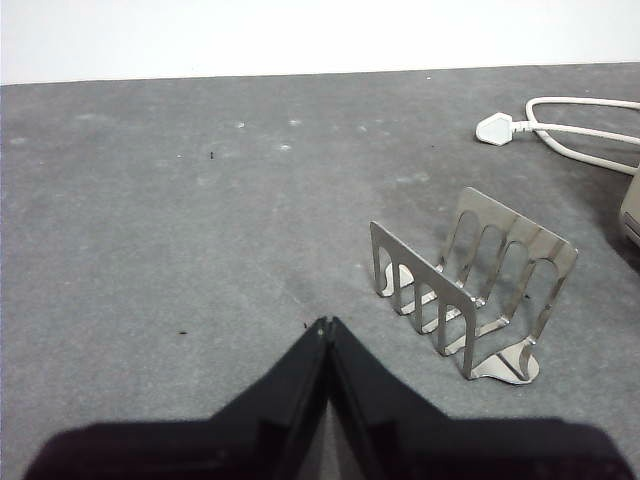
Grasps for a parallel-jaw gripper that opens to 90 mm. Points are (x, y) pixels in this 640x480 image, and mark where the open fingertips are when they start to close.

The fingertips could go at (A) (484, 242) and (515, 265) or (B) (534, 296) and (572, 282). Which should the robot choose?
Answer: B

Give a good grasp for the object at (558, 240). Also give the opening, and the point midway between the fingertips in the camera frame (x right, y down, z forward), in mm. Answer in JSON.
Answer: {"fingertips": [[484, 259], [514, 247]], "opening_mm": 26, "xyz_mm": [105, 8, 279]}

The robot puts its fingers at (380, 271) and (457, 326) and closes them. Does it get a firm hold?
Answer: No

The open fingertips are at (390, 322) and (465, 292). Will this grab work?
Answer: Yes

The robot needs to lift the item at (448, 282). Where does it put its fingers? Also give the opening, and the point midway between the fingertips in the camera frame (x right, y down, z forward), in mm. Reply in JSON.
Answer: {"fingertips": [[412, 345], [487, 309]], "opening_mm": 51, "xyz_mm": [64, 45, 236]}

